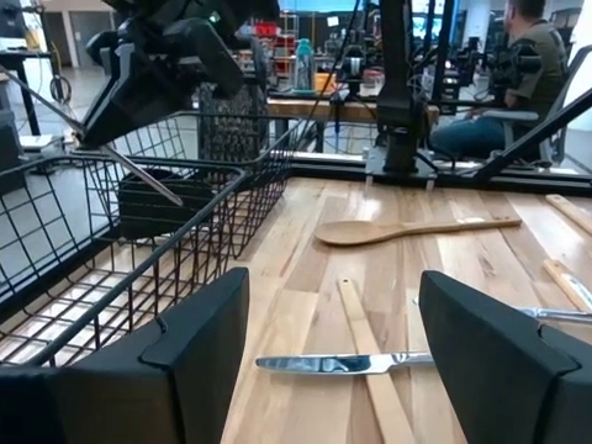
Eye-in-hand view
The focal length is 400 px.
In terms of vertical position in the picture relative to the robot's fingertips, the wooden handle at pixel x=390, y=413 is further down.
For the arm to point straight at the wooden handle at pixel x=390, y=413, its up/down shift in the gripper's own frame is 15.8 centimetres down.
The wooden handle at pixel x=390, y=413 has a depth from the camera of 27.2 centimetres.
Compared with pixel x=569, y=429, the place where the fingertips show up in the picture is higher.
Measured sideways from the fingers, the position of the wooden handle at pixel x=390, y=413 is 5.1 centimetres to the right.
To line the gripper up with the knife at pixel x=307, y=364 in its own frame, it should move 0.6 centimetres to the left and 15.2 centimetres down.
